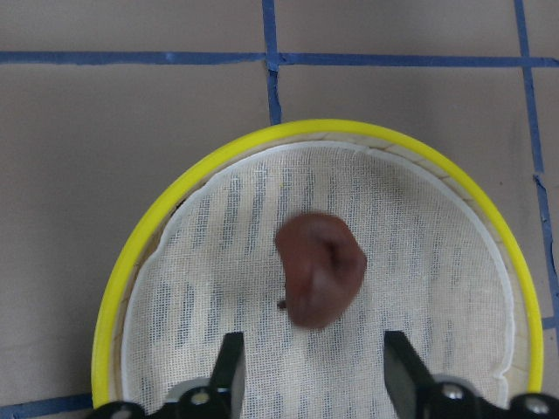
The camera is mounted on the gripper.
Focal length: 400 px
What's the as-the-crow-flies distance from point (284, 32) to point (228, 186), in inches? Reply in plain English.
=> Going straight from point (284, 32) to point (228, 186) covers 7.0 in.
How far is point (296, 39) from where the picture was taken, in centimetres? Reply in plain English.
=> Relative to the camera, point (296, 39) sits at a depth of 32.8 cm.
